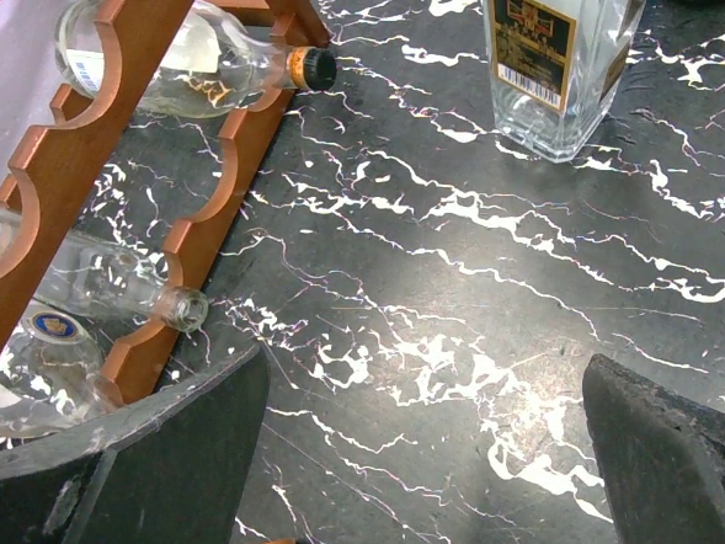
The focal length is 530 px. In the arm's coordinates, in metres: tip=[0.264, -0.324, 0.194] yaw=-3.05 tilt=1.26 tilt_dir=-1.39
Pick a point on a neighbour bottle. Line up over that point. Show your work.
Neighbour bottle: pixel (556, 40)
Going straight down, the gripper lands at: (508, 437)
Error right in the image ~ 0.048 m
Error up in the image ~ 0.176 m
Image right, in the arm's axes = (cos(yaw), sin(yaw)) = (cos(-3.05), sin(-3.05)) = (-0.996, -0.091)
Image up, in the arm's axes = (-sin(yaw), cos(yaw)) = (0.091, -0.996)
Move = error right * image right + error up * image up = 0.048 * (-0.996, -0.091) + 0.176 * (0.091, -0.996) = (-0.032, -0.180) m
Target = tip + move = (0.264, -0.324) + (-0.032, -0.180) = (0.232, -0.504) m
Length of the move = sqrt((-0.032)**2 + (-0.180)**2) = 0.183 m
Lined up before moving (within 0.02 m)? 0.183 >= 0.02, so no
